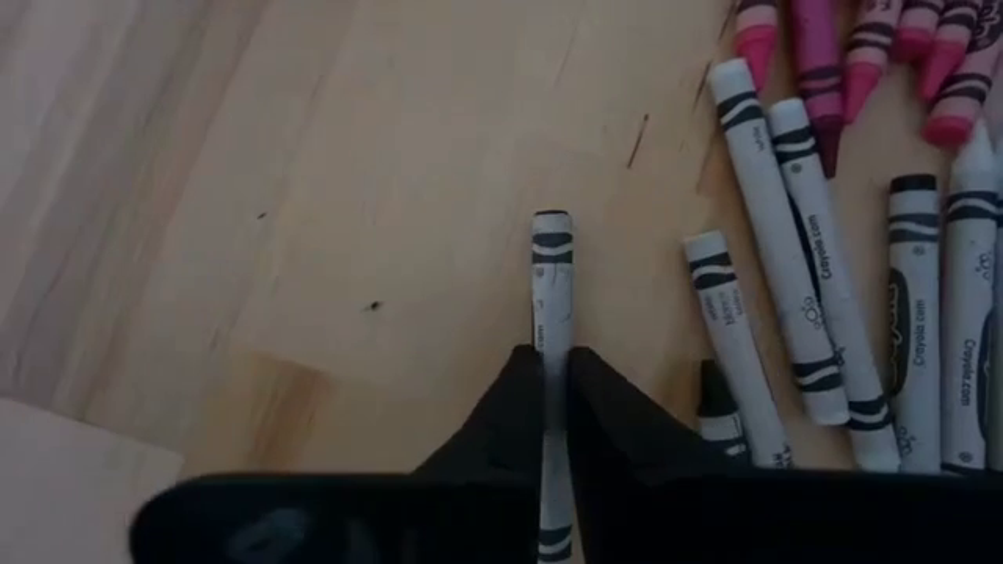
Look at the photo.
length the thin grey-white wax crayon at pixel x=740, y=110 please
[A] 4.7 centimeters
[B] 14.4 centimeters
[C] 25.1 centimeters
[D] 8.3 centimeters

[D]

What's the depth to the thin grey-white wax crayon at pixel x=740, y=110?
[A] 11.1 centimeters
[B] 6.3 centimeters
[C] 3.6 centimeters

[A]

